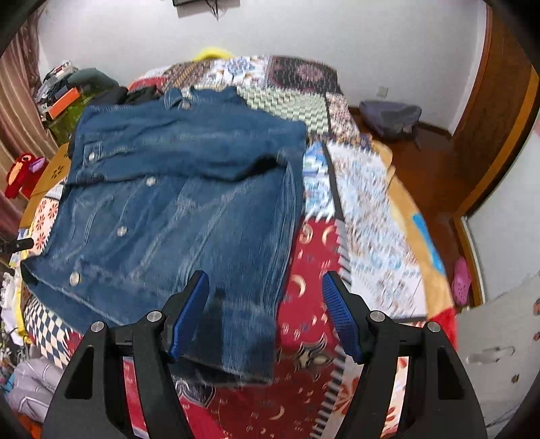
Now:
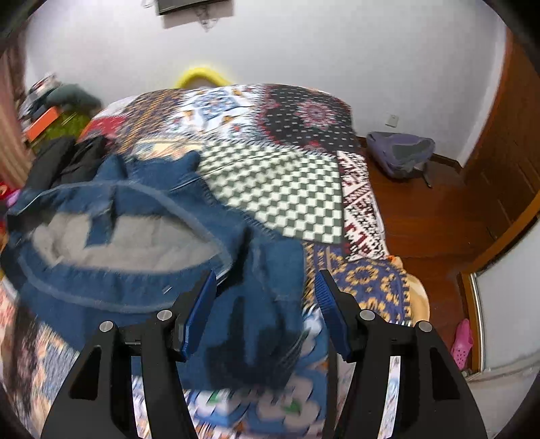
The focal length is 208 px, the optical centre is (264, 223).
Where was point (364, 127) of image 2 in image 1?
[357, 97]
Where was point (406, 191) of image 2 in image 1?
[397, 150]
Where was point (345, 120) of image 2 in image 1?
[330, 76]
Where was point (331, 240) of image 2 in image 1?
[322, 132]
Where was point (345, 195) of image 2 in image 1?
[330, 113]
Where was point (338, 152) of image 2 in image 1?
[326, 92]
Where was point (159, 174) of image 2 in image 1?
[212, 92]
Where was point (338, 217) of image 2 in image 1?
[326, 122]
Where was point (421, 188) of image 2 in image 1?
[411, 150]
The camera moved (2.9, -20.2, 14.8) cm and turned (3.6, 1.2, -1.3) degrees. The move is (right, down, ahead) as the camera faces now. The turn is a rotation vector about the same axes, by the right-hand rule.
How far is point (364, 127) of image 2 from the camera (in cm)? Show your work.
Match in image 1: (357, 97)
Lens distortion: too large to triangulate
Depth ≈ 115.6 cm
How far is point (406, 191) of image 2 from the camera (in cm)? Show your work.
Match in image 1: (397, 150)
Lens distortion: too large to triangulate
Depth ≈ 100.6 cm
